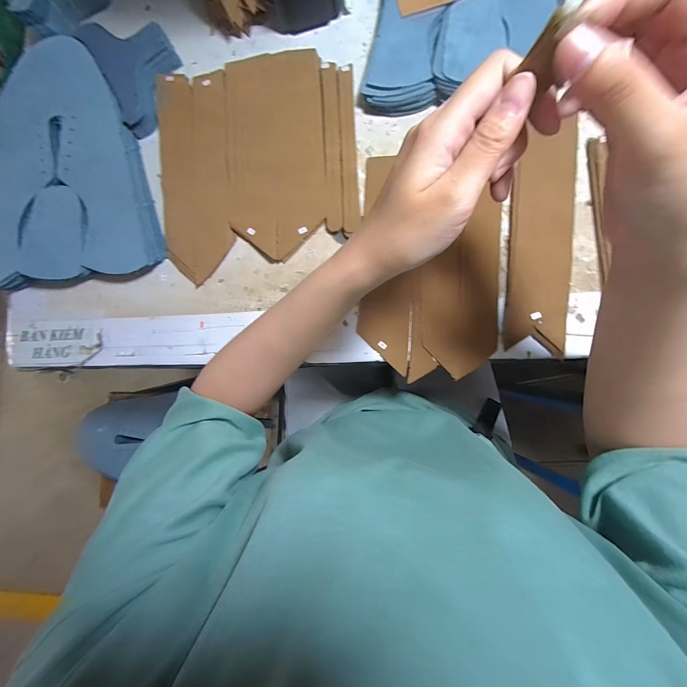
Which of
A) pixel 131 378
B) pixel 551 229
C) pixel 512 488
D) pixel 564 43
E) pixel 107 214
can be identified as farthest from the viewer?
pixel 131 378

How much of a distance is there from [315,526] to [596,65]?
0.248m

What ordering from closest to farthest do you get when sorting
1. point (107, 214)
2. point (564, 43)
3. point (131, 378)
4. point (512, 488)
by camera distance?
point (564, 43) → point (512, 488) → point (107, 214) → point (131, 378)

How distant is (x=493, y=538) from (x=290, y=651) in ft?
0.381

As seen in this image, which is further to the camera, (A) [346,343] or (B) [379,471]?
(A) [346,343]

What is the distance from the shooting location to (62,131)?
1.236 ft

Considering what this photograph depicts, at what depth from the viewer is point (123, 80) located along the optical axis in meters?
0.370

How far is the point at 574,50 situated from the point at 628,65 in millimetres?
20

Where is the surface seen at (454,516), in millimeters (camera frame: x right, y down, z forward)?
(67, 104, 193)

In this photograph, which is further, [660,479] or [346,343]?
[346,343]

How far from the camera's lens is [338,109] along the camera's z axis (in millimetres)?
358

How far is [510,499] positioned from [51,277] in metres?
0.493

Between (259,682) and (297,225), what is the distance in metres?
0.348

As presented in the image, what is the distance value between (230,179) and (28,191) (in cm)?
23.5

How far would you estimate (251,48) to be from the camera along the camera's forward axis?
0.391 meters

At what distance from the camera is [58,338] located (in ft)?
1.260

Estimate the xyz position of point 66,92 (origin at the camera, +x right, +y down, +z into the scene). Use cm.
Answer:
(-32.7, -29.6, 37.9)

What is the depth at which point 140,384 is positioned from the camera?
1298 millimetres

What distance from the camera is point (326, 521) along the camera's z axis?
0.613ft

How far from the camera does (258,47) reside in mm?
391

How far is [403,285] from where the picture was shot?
34.0 centimetres

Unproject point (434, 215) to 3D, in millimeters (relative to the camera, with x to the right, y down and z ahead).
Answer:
(46, -64, 162)

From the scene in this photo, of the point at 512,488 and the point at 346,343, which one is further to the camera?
the point at 346,343
